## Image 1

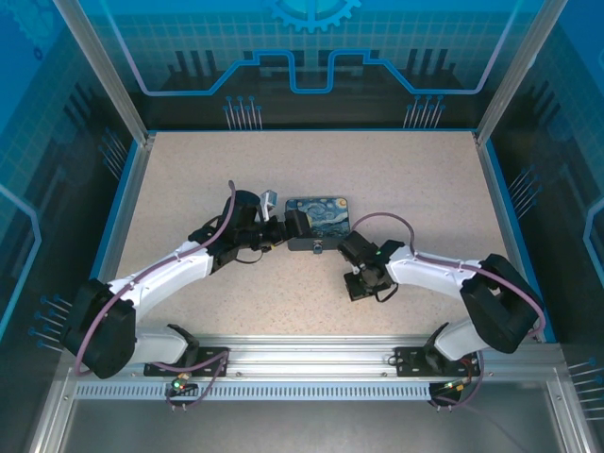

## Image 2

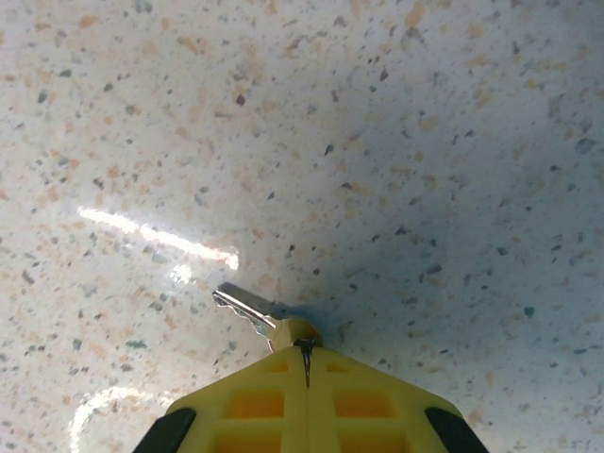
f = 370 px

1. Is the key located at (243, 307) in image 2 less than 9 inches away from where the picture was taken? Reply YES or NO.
YES
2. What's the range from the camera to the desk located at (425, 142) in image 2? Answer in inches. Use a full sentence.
In camera coordinates, the desk located at (425, 142) in image 2 has a depth of 3.1 inches.
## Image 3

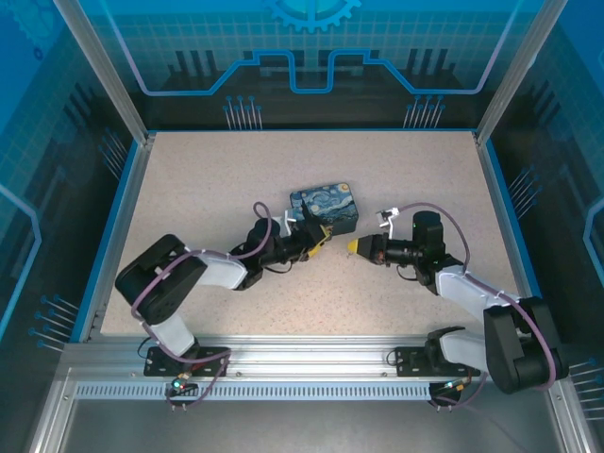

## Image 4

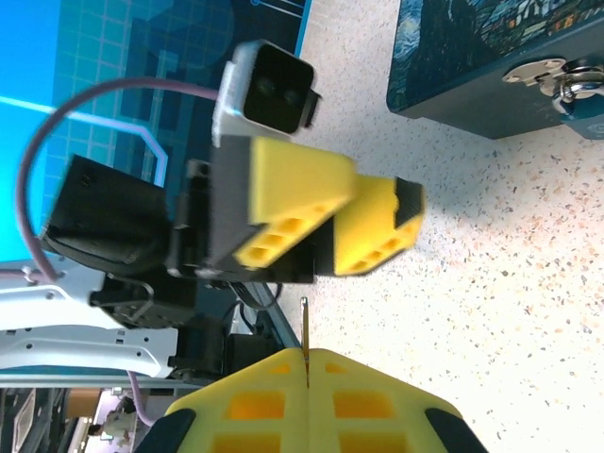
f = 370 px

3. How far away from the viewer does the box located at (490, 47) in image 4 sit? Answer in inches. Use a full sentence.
The box located at (490, 47) in image 4 sits 5.7 inches from the camera.
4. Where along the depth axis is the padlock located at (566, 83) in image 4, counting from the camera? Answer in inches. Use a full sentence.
The depth of the padlock located at (566, 83) in image 4 is 5.7 inches.
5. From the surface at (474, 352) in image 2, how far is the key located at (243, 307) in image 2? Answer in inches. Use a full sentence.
The distance separating the surface at (474, 352) in image 2 and the key located at (243, 307) in image 2 is roughly 2.4 inches.
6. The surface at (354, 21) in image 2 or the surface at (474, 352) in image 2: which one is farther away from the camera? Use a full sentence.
Between the surface at (354, 21) in image 2 and the surface at (474, 352) in image 2, the one lying at greater depth is the surface at (474, 352) in image 2.
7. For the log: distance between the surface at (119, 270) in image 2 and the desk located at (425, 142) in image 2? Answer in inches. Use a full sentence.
distance from the surface at (119, 270) in image 2 to the desk located at (425, 142) in image 2 is roughly 3.2 inches
